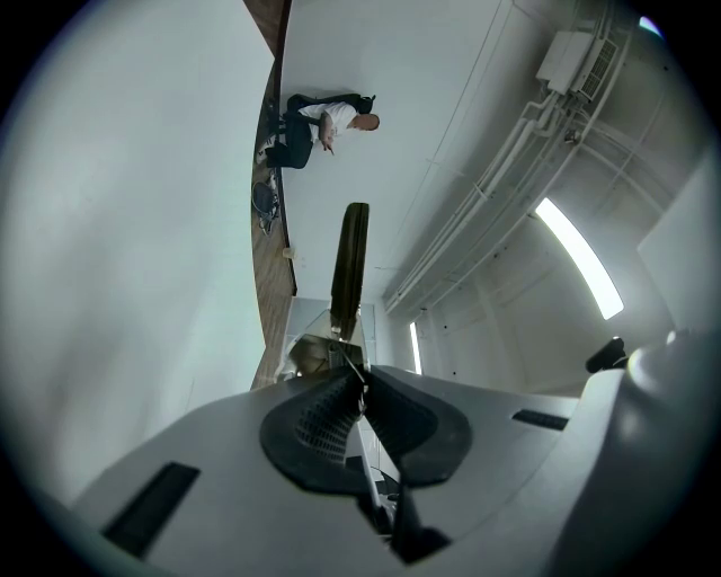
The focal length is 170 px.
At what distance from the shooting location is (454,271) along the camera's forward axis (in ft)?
9.90

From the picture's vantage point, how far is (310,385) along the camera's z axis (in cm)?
7.6

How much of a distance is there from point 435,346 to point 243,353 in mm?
4146

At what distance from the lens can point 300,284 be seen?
425.4cm

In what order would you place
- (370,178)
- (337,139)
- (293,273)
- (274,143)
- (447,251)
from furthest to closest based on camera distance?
(293,273) > (447,251) > (370,178) > (337,139) > (274,143)

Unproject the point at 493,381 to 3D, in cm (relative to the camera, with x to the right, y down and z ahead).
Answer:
(230.1, 164.8, 223.4)

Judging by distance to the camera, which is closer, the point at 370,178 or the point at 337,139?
the point at 337,139

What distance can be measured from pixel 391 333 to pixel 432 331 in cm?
107.1

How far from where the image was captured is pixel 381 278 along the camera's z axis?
4195 mm

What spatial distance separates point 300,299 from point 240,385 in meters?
4.01

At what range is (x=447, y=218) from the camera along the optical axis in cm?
267.6

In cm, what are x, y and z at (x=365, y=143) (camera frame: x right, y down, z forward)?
(7.5, -173.4, 172.6)

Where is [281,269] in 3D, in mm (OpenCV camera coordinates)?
(-1482, -294, 3046)

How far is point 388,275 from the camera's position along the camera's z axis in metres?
4.10

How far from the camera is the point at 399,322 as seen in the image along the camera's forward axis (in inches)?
183.00

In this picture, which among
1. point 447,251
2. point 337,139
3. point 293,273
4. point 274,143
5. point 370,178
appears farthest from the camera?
point 293,273

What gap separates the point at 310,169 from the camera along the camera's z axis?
77.96 inches

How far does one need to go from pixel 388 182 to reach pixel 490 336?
120.12 inches

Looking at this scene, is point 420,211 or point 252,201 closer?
point 252,201

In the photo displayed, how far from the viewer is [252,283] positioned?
18.47 inches

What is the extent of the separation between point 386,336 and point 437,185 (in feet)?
11.85

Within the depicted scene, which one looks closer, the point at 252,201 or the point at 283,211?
the point at 252,201

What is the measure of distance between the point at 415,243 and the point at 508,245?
1.70m
